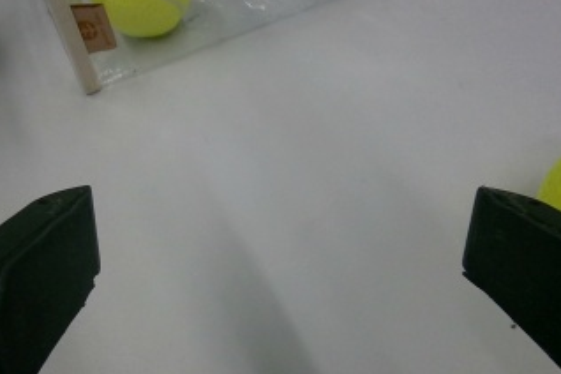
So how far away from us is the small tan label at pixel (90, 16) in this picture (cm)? I'd say 21.1 centimeters.
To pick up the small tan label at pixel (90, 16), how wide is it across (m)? Probably around 0.017 meters.
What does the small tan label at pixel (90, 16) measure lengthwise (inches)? I'd guess 1.1 inches.
